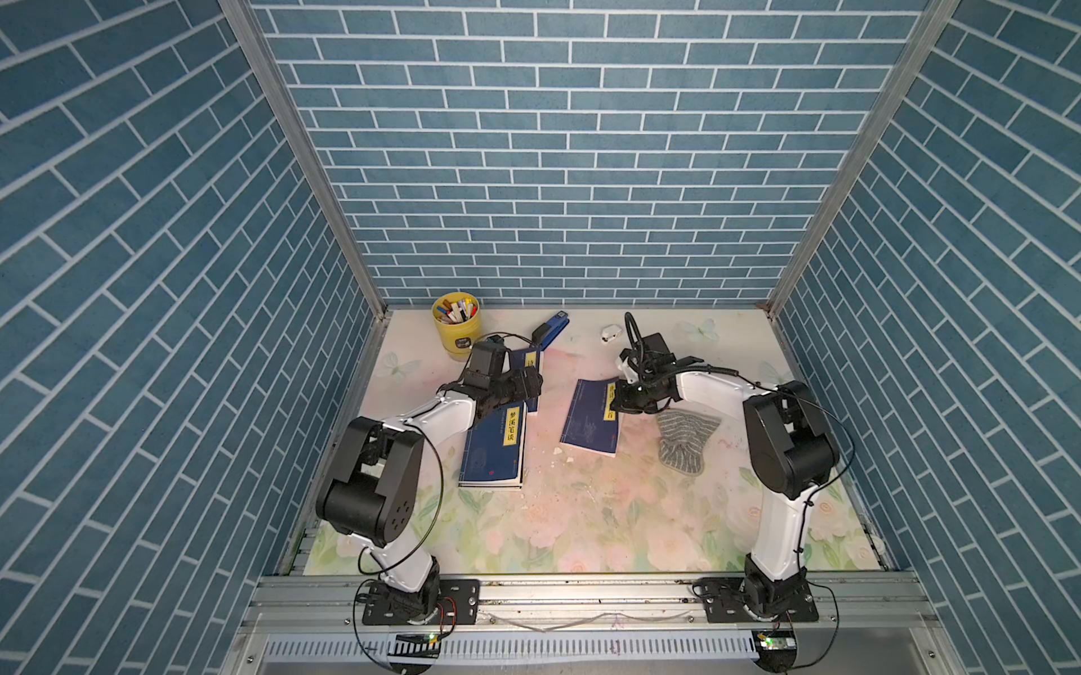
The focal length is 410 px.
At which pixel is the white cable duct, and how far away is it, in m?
(680, 645), 0.716 m
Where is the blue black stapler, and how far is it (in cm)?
(545, 333), 112.2 cm
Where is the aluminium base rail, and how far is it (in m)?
(608, 604), 0.768 m
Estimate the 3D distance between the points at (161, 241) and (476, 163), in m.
0.57
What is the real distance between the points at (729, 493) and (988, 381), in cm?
46.9
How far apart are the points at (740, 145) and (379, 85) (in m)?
0.76
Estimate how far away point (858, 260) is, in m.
0.93
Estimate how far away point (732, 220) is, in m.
1.05
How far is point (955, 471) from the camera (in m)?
0.70
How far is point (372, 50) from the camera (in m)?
0.77
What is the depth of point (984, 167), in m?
0.65
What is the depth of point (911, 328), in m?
0.79
